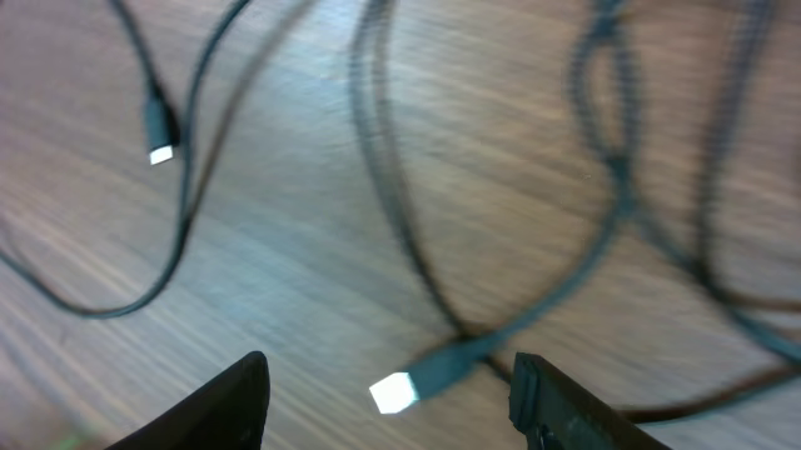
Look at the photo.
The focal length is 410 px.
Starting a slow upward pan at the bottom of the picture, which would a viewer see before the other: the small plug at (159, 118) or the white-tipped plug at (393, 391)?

the white-tipped plug

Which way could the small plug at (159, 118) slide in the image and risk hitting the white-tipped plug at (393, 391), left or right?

right

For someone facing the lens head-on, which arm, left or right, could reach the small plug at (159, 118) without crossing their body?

right

